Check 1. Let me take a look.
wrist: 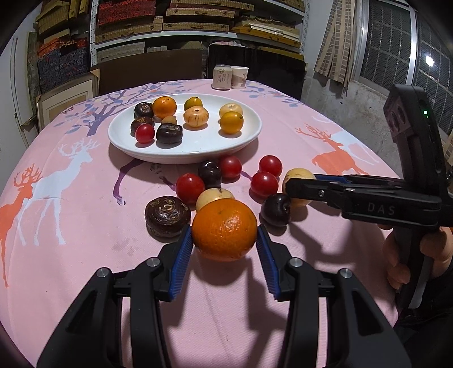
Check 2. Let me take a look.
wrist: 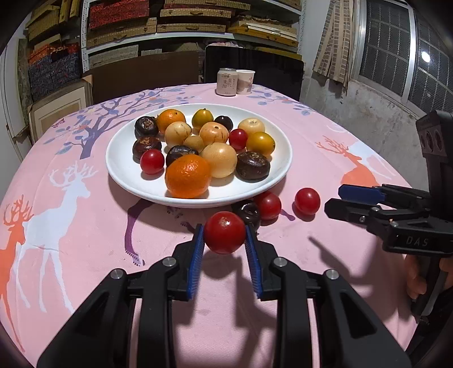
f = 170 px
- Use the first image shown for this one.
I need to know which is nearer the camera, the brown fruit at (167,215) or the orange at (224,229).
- the orange
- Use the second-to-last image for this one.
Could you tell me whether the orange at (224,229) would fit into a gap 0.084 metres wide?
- yep
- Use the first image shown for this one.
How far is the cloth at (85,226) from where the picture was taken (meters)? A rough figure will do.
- 0.14 metres
